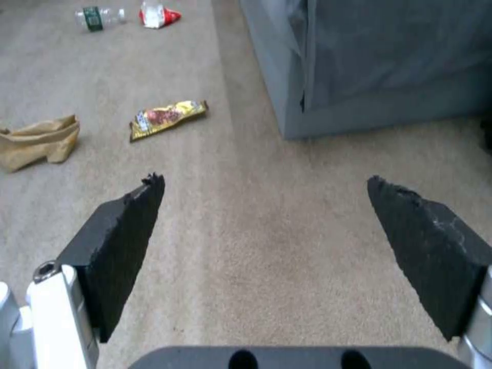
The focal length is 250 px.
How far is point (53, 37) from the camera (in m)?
0.966
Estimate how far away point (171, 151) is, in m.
0.595
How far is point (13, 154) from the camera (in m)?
0.561
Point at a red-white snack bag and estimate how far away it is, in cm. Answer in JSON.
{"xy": [154, 16], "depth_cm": 98.7}
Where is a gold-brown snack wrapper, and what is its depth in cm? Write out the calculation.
Position in the image: (149, 122)
Edge pixels: (130, 128), (205, 101)
Size in the image = sqrt((205 - 130)^2 + (128 - 101)^2) = 80 px
Physical size: about 19.8 cm
Depth = focal length * physical size / size in the image = 250 * 19.8 / 80 = 61.9 cm
